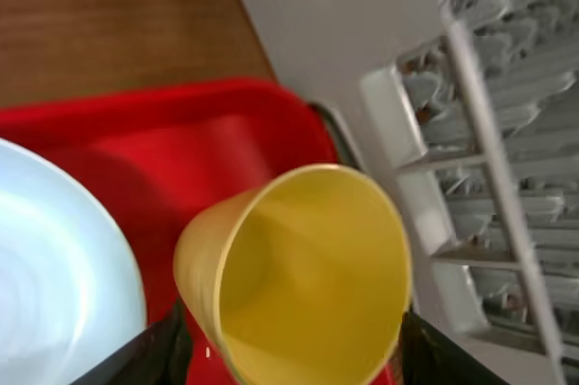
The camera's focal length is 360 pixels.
My fingers vs the cup near column 306, row 280: how far apart, left to right?
0.2 in to the right

How far forward is the light blue bowl near column 26, row 268, measured from the fingertips along where the gripper points?
about 1.7 in

In order to align with the light blue bowl near column 26, row 268, should the arm translate left or right?
left

Moving forward 1.1 in along where it's aimed, does the hand stay short of the cup near column 306, row 280?
yes

